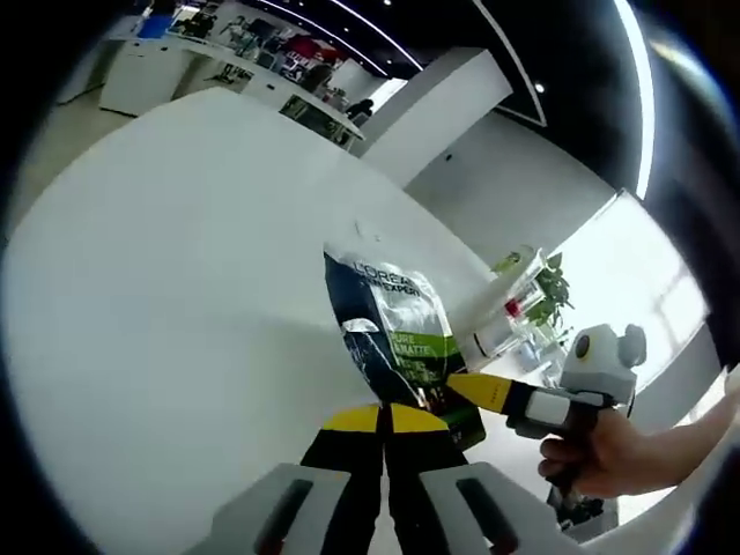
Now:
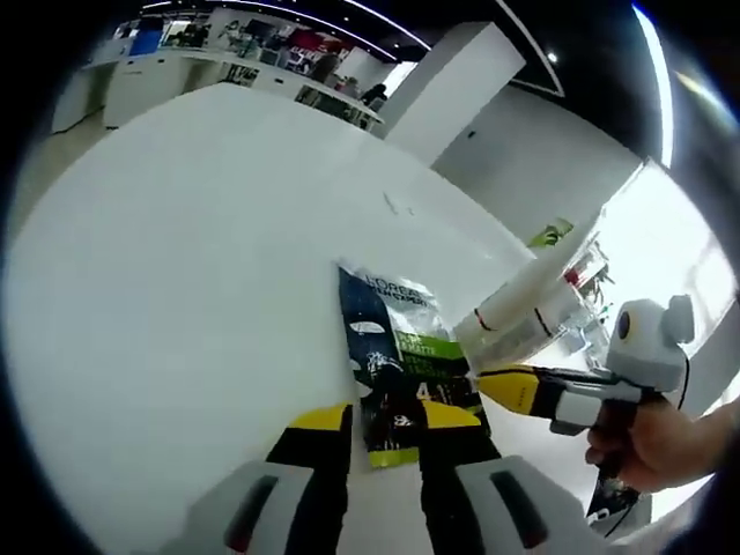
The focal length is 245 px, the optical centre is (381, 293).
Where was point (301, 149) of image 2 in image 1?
[283, 168]
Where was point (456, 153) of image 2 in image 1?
[431, 174]
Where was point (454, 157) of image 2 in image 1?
[429, 179]
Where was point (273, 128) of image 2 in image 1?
[260, 143]
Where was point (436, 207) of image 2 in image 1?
[402, 231]
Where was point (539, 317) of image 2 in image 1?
[477, 341]
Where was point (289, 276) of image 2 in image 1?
[267, 292]
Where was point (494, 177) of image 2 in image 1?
[466, 201]
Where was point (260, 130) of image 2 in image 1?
[248, 144]
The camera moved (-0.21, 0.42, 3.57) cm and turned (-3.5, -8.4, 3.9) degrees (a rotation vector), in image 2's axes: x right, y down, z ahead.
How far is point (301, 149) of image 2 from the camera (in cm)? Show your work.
Match in image 1: (283, 168)
Lens distortion: too large to triangulate
Estimated depth ≈ 31.6 cm
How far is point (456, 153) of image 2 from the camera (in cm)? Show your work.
Match in image 1: (431, 174)
Lens distortion: too large to triangulate
Estimated depth ≈ 295.6 cm
